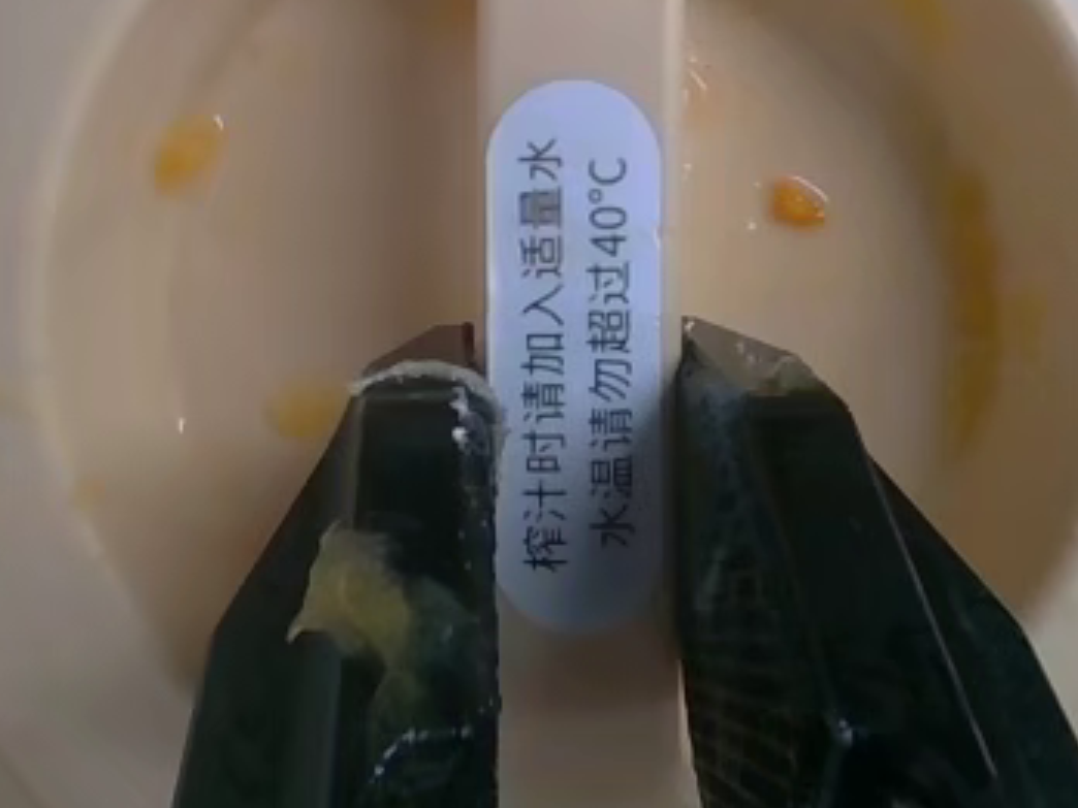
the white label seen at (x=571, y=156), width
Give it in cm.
Probably around 1.3 cm.
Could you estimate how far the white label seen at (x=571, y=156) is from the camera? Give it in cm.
Maybe 9.5 cm.
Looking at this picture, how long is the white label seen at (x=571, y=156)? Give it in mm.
It comes to about 42 mm.
